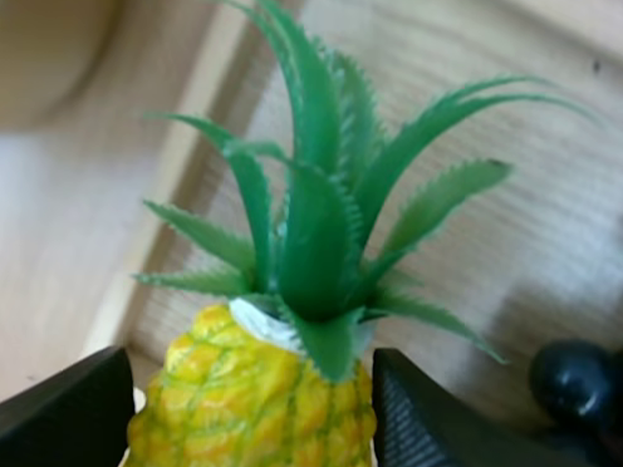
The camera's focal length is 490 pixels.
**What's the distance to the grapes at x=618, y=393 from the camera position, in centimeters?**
11.3 centimeters

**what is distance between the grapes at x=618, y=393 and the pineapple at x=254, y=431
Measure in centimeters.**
8.5 centimeters

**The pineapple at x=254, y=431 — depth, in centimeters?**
9.2 centimeters

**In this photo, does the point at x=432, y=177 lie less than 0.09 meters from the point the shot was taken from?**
no

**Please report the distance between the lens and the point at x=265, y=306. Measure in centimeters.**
10.0 centimeters

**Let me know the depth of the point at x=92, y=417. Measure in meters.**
0.099 meters

